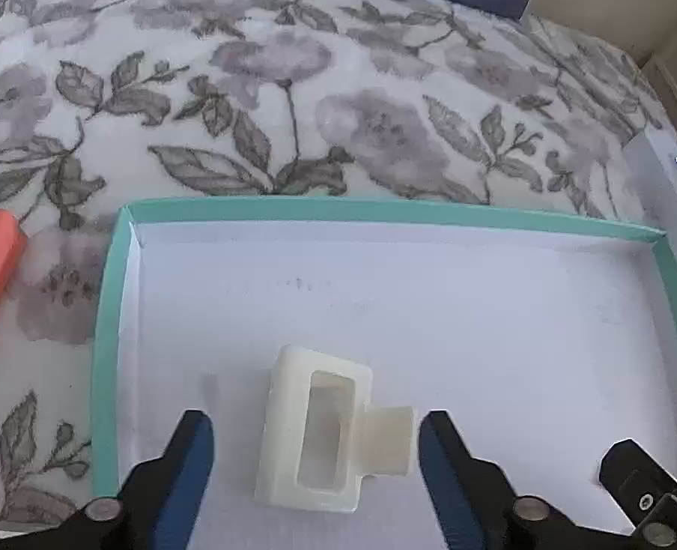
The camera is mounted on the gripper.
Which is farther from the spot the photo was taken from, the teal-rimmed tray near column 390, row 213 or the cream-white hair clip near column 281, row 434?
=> teal-rimmed tray
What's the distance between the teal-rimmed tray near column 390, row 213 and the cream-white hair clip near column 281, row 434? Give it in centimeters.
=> 9.9
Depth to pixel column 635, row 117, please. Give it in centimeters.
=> 34.4
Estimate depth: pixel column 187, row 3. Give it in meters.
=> 0.256
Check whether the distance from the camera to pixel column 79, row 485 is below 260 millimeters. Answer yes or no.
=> yes
